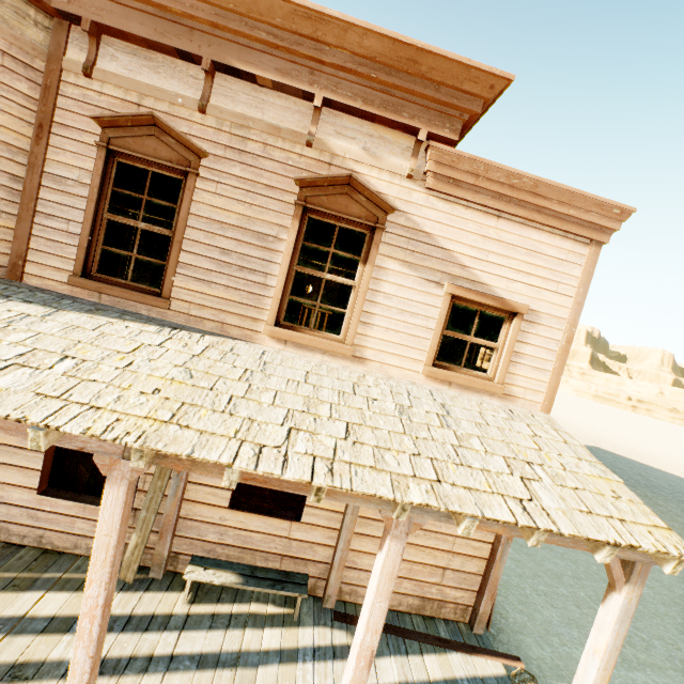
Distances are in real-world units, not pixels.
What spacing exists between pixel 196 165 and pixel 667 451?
45761 millimetres

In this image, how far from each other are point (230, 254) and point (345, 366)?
2180mm

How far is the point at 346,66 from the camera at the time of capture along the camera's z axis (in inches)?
163

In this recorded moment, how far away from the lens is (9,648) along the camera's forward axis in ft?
11.6

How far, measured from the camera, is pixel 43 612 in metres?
3.95

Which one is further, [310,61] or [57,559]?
[57,559]

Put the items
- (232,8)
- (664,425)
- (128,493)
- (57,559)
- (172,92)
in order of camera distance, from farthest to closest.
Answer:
(664,425) → (57,559) → (172,92) → (232,8) → (128,493)

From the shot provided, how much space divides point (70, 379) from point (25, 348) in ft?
2.24

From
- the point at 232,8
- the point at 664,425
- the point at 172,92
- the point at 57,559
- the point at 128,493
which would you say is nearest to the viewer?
the point at 128,493

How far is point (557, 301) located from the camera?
503 centimetres

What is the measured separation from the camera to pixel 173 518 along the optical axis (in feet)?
15.4

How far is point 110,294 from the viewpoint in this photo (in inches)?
176

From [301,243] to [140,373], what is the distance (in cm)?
260

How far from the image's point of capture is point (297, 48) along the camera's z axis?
13.4 ft

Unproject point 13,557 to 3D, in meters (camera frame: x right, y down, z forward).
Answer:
(-4.35, 2.85, 4.52)

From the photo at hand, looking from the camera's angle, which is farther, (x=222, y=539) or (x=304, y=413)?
(x=222, y=539)

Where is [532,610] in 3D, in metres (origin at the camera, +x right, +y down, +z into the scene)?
(3.74, 5.27, 6.70)

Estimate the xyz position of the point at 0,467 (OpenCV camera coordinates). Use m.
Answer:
(-4.61, 1.70, 4.62)

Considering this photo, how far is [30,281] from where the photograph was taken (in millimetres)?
4426

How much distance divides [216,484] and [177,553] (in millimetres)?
1161

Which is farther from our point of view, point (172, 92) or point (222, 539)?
point (222, 539)

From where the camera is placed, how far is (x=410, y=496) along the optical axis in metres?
2.75

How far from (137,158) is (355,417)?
430 cm
